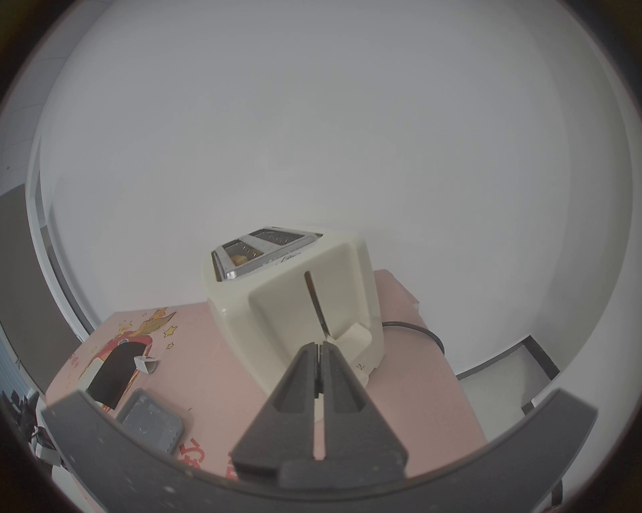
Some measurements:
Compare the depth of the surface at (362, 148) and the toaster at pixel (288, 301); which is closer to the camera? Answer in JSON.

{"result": "toaster at pixel (288, 301)"}

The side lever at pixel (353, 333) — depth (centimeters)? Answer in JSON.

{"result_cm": 13.1}

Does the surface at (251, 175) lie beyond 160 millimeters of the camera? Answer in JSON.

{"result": true}

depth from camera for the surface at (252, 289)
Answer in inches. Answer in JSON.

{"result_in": 3.5}

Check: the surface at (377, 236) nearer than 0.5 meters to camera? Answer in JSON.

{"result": true}

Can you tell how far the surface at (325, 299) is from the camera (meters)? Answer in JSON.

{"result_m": 0.117}

